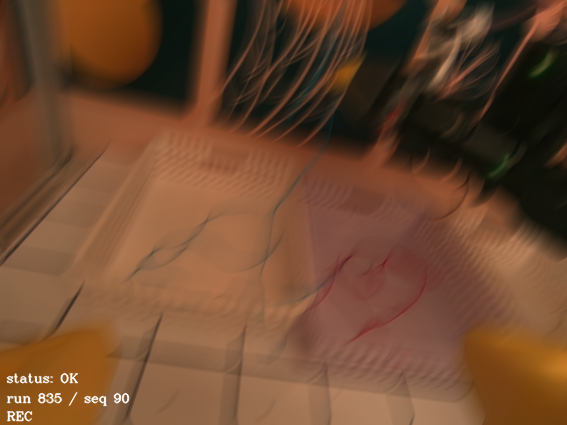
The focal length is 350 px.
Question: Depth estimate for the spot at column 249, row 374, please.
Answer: About 390 millimeters.

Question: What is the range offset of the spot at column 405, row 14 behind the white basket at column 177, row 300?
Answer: By about 165 millimeters.

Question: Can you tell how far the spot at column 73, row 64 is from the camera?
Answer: Estimated at 582 millimeters.

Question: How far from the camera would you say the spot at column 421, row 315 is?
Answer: About 528 millimeters.

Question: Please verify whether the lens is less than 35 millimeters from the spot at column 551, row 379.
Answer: No.

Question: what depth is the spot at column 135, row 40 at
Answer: It's roughly 563 millimeters from the lens.

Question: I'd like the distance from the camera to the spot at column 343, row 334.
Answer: 463 millimeters.

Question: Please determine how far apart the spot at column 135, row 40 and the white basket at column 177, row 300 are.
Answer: Around 434 millimeters, point to point.

